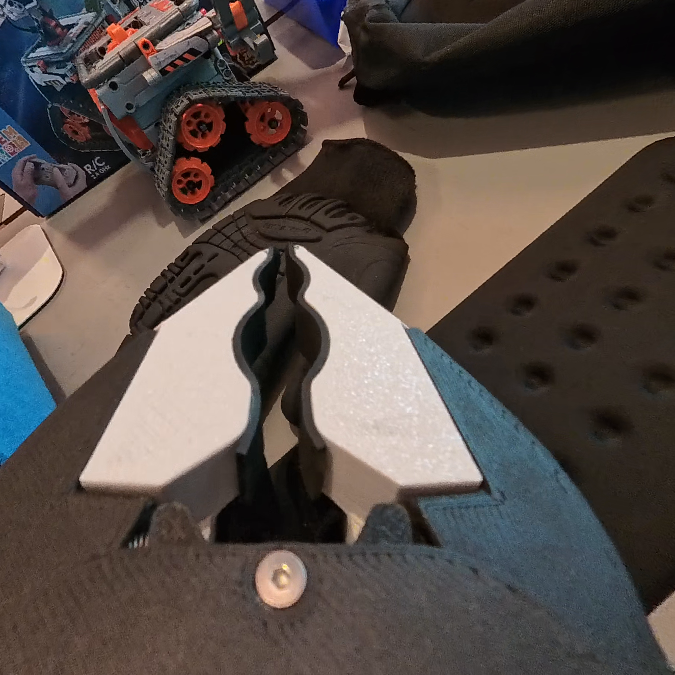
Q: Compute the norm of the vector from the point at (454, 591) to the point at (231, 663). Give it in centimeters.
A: 2.6 cm
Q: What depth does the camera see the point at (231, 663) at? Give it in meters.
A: 0.046 m
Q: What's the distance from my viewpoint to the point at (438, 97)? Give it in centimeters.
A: 28.0 cm
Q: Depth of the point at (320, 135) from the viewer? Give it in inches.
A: 12.2 in
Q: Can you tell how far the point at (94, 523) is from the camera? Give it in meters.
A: 0.057 m
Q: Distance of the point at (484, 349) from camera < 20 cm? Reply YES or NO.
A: YES
